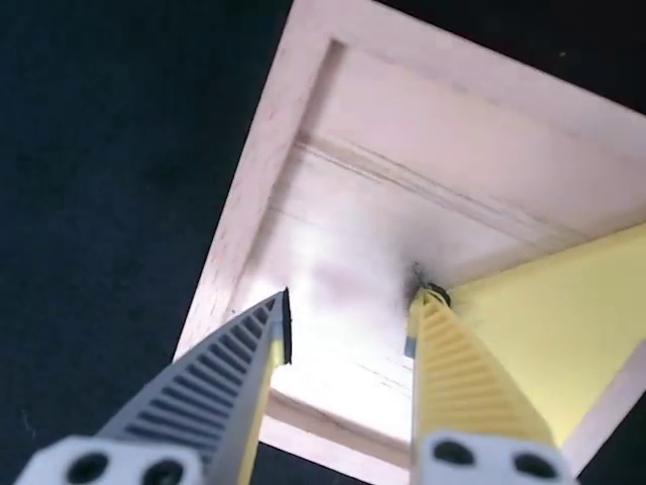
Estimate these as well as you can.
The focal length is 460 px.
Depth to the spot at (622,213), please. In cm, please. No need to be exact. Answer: Approximately 11 cm
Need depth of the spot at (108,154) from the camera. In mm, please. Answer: Approximately 115 mm
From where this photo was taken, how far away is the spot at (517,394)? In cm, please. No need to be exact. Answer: Approximately 9 cm
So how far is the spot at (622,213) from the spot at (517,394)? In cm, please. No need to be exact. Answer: Approximately 5 cm
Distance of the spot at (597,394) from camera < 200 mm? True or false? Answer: True
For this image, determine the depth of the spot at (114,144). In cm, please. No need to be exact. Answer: Approximately 11 cm
